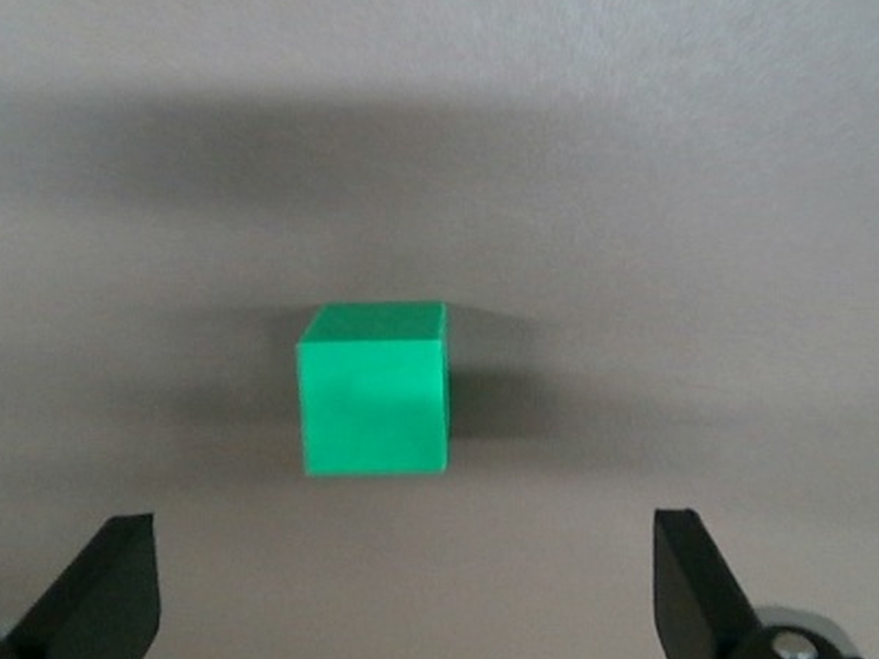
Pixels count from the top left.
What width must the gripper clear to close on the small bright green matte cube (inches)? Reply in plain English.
Around 1.4 inches across.
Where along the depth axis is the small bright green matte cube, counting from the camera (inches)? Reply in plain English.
Close to 7.9 inches.
